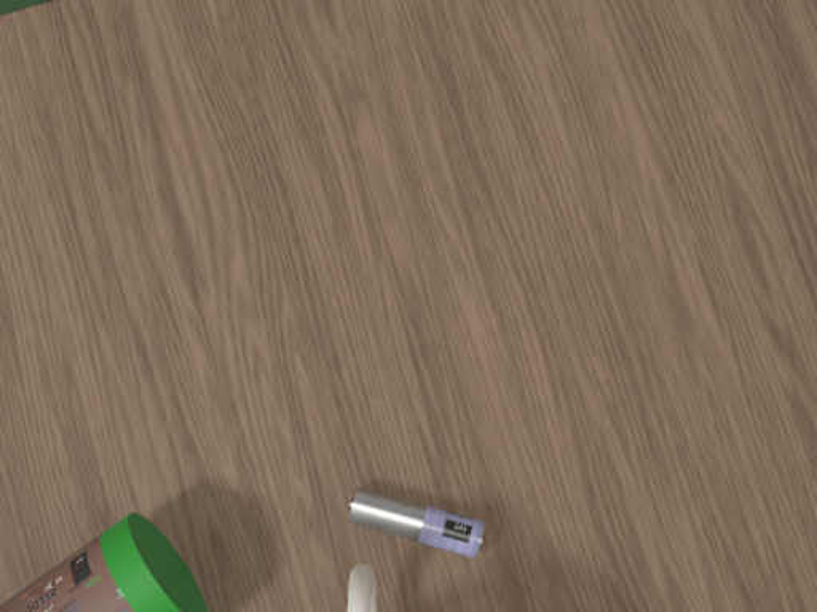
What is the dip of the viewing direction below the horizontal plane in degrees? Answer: 82
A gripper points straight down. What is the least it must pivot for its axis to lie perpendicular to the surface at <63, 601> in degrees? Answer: 27
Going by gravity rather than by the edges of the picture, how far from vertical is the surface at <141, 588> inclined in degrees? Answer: 87
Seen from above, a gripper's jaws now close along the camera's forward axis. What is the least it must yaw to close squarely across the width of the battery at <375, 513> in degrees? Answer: 15
